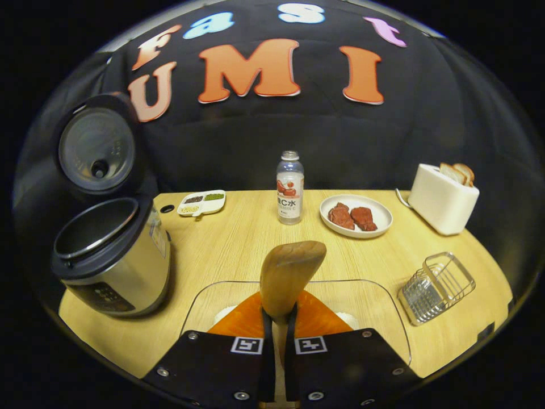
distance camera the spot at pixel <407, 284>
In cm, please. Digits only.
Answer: 19.6
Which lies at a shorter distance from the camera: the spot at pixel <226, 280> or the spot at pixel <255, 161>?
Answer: spot at pixel <226, 280>
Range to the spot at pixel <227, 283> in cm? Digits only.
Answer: 29.2
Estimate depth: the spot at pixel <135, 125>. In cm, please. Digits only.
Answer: 58.1
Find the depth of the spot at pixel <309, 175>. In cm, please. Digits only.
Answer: 67.5
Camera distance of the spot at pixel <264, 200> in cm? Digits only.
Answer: 60.7
